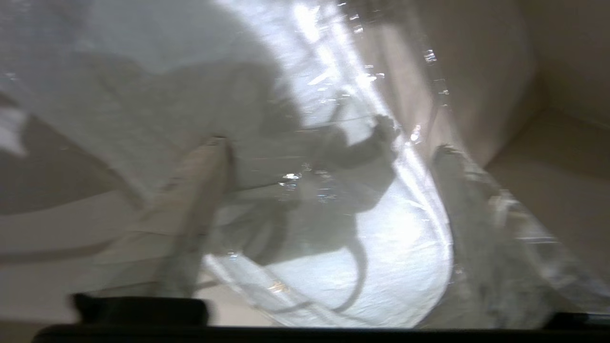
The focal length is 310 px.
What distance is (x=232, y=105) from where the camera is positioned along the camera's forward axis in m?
0.145

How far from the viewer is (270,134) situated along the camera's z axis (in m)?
0.149
